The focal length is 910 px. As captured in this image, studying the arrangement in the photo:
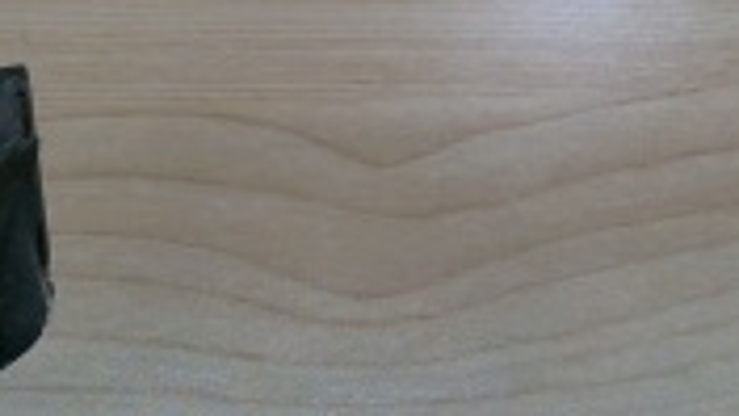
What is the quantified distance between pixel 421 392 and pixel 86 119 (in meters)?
0.08

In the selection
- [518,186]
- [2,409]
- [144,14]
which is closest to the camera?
[2,409]

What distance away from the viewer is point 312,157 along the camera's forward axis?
0.15m

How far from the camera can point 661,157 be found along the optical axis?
15.4 centimetres

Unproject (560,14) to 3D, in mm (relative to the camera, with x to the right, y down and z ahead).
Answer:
(37, -37, 174)

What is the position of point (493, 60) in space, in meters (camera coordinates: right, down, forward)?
(0.023, -0.027, 0.167)

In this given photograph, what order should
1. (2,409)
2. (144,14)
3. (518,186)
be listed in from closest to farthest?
(2,409) → (518,186) → (144,14)

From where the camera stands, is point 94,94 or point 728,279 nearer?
point 728,279

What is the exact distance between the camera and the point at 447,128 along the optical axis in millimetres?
158

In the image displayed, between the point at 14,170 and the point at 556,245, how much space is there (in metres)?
0.09

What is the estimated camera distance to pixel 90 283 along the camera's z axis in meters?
0.14

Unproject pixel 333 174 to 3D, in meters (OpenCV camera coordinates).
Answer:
(-0.006, -0.006, 0.152)

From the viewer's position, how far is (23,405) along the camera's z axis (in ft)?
0.42

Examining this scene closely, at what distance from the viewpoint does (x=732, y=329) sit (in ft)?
0.44

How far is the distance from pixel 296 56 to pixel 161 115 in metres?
0.03

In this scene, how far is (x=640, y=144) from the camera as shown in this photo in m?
0.16

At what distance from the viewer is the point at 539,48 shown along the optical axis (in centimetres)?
16.9

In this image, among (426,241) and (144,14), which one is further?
(144,14)

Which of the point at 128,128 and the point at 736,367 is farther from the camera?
the point at 128,128

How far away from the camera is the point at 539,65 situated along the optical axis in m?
0.17

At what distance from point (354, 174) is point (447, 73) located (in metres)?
0.03

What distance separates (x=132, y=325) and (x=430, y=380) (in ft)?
0.14

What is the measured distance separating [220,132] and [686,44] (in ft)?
0.29
